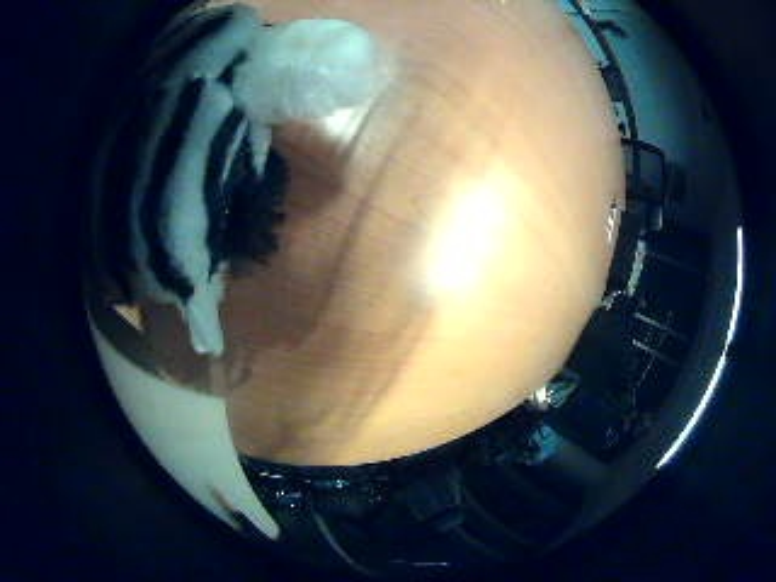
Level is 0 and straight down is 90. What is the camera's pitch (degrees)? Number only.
57

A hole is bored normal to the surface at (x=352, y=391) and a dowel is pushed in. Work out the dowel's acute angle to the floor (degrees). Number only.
90

